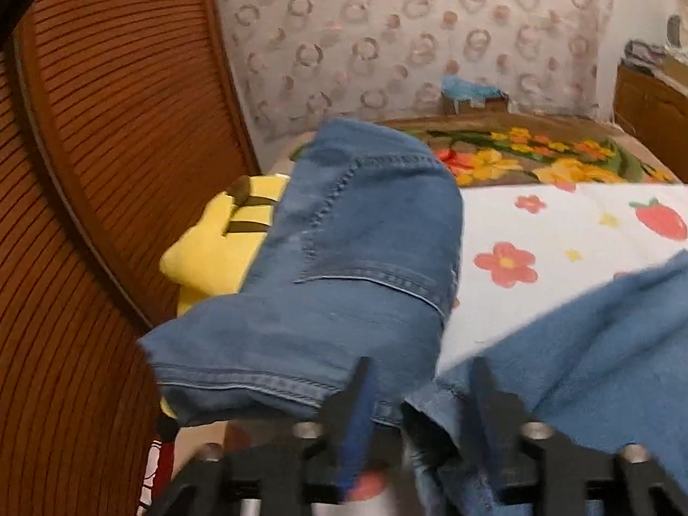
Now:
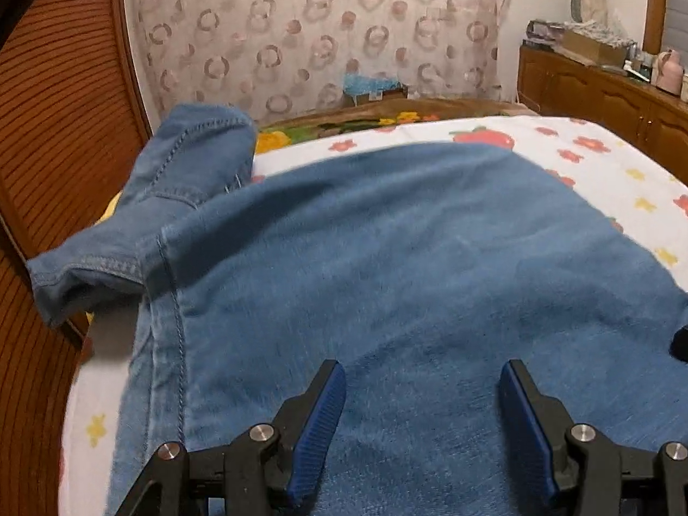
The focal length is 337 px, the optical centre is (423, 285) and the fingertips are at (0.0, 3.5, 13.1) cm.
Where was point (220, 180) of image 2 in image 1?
[446, 261]
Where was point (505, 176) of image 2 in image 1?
out of view
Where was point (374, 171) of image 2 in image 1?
[653, 302]
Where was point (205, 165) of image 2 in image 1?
[400, 220]
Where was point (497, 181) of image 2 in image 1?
out of view
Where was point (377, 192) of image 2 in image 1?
[657, 330]
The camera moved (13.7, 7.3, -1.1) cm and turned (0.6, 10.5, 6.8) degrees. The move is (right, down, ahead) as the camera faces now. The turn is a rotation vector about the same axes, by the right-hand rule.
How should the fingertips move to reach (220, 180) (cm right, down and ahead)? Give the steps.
Match in image 1: (446, 261)
Lens distortion: too large to triangulate
Depth ≈ 22.4 cm
Right of the camera ≈ -16.1 cm
Down from the camera ≈ -8.4 cm
From the fingertips = (right, down, depth) − fingertips = (-16.1, -8.4, 22.4) − (0.0, 3.5, 13.1) = (-16.1, -11.9, 9.3) cm
Would closing now pinch that exact spot? no
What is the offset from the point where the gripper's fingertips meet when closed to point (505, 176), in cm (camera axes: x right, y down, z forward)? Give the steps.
Match in image 1: out of view, so can't triangulate
Depth ≈ 21.5 cm
Right of the camera ≈ 5.5 cm
Down from the camera ≈ -7.3 cm
From the fingertips = (right, down, depth) − fingertips = (5.5, -7.3, 21.5) − (0.0, 3.5, 13.1) = (5.5, -10.8, 8.4) cm
Would closing now pinch that exact spot? no
